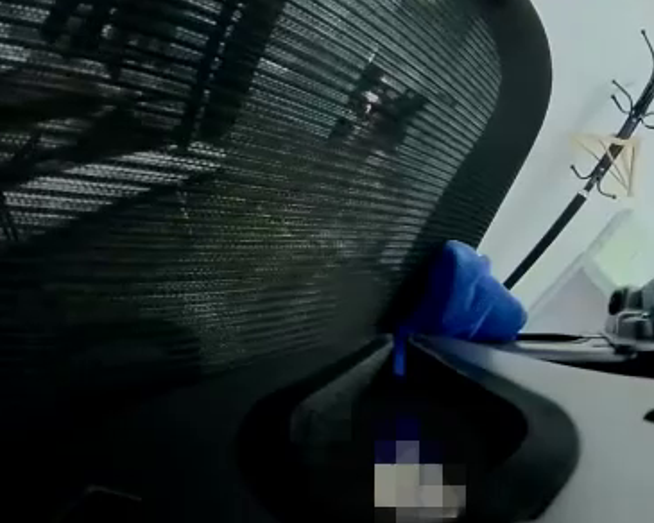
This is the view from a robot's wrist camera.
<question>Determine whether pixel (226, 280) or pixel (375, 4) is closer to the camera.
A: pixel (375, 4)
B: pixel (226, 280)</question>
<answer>A: pixel (375, 4)</answer>
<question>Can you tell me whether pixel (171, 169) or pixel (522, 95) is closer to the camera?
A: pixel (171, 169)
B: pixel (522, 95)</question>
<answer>A: pixel (171, 169)</answer>
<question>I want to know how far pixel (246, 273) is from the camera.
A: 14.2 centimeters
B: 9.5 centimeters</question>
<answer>A: 14.2 centimeters</answer>
